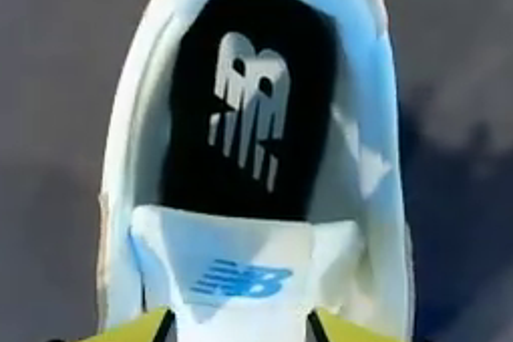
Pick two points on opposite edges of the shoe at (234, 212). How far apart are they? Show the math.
Real span ≈ 8.7 cm
Edge pixels: (102, 219), (401, 204)
Span in the image = √((401 − 102)² + (219 − 204)²) = 299 px
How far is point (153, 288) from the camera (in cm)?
11.9
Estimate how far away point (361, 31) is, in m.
0.098
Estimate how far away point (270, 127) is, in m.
0.162
